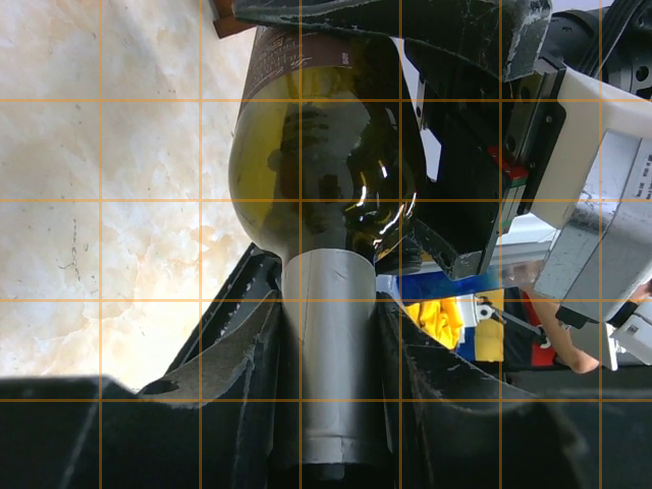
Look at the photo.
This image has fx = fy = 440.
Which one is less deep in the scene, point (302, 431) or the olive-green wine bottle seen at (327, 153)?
Point (302, 431)
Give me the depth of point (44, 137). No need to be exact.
221 mm
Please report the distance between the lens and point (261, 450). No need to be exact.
96 mm
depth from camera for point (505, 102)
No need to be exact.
171 mm
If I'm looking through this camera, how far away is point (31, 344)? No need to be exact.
201 mm
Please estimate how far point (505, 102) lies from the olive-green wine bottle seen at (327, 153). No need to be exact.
82 mm
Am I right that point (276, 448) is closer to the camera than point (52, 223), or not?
Yes
